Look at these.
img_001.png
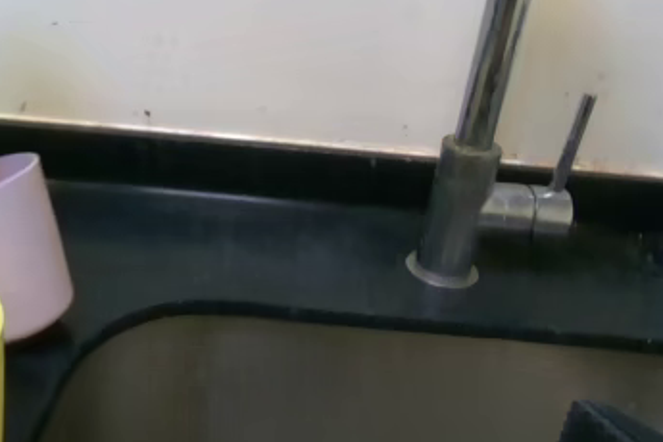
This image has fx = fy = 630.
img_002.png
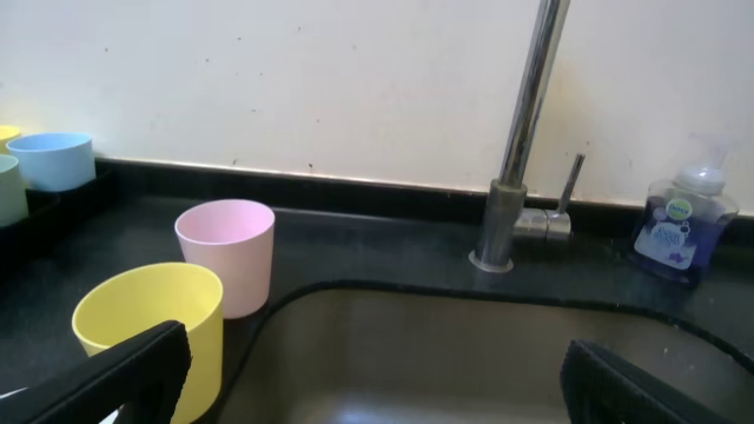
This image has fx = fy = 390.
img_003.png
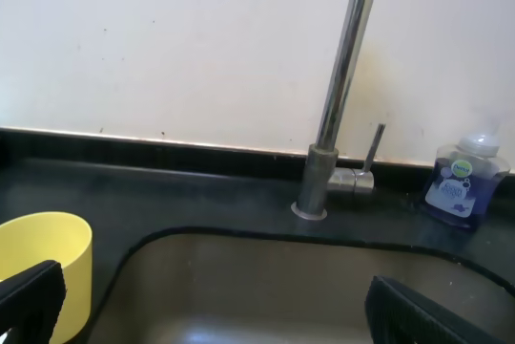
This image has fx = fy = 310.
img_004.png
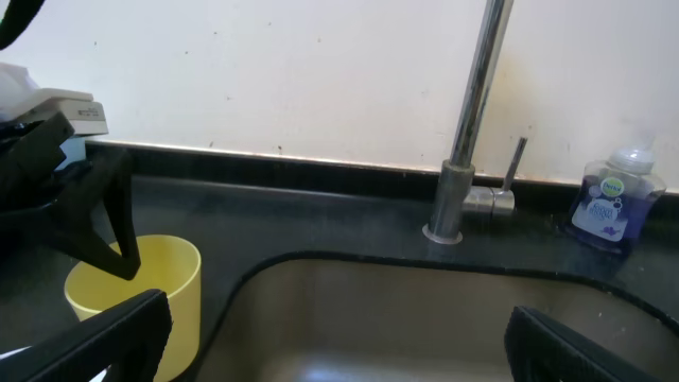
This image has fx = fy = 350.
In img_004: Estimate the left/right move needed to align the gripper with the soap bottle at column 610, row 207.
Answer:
287 millimetres right
